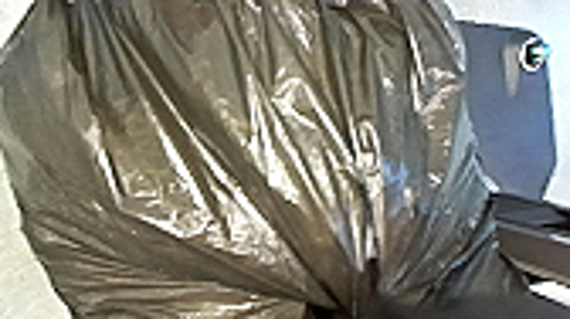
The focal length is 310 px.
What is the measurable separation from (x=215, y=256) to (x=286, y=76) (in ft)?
0.275

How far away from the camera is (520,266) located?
0.227m

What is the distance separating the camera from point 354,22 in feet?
0.458

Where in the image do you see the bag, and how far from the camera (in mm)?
(245, 154), 131 mm

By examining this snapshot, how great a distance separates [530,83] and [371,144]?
58.1 centimetres

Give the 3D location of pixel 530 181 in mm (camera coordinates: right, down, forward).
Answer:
(428, 38, 536)

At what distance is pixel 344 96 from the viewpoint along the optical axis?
129mm

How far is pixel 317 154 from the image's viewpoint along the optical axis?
12.6 centimetres

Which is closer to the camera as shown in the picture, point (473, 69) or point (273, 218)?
point (273, 218)

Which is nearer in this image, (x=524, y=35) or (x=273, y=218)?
(x=273, y=218)

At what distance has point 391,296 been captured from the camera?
5.07 inches

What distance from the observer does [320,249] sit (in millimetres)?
124

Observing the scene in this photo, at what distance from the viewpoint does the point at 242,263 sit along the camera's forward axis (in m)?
0.133

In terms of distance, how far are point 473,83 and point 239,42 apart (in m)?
0.495

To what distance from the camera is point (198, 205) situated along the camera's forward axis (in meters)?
0.136

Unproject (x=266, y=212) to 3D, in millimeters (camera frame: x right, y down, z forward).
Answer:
(-8, 22, 130)

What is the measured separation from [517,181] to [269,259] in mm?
563
